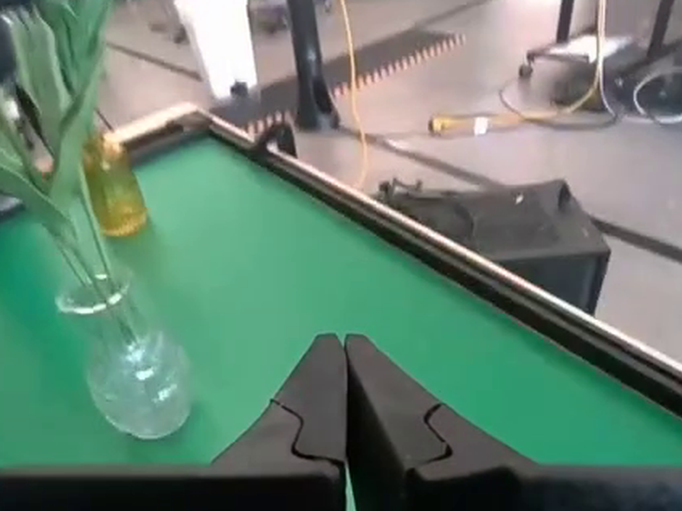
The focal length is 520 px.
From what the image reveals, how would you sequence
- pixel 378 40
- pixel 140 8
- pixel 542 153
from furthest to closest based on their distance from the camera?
pixel 140 8 > pixel 378 40 > pixel 542 153

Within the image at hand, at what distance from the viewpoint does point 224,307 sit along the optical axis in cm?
50.0

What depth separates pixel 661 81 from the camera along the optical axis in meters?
2.68

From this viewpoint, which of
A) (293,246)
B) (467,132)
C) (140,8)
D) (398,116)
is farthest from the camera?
(140,8)

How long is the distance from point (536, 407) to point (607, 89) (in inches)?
113.11

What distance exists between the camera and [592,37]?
3090 millimetres

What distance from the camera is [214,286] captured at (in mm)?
527

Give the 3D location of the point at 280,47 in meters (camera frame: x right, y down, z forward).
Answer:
(-0.503, -1.697, 4.265)

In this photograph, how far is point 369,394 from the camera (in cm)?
7.9

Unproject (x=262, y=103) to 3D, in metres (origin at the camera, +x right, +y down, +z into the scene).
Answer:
(-0.503, -0.964, 3.305)

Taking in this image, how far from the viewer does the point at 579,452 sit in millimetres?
354

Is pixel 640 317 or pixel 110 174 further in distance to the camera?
pixel 640 317

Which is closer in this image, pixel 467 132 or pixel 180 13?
pixel 467 132

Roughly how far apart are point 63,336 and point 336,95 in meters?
3.02

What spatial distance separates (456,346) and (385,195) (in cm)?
67.2

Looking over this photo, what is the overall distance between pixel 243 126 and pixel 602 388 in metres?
2.90

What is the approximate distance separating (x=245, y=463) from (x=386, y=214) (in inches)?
20.61

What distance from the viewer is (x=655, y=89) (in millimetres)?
2680

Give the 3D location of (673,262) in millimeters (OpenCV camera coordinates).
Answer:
(1054, 25, 1757)

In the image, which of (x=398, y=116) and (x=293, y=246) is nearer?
(x=293, y=246)

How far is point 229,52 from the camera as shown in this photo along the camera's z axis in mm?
3378

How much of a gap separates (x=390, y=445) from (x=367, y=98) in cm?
332.6

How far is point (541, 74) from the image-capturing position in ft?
10.42
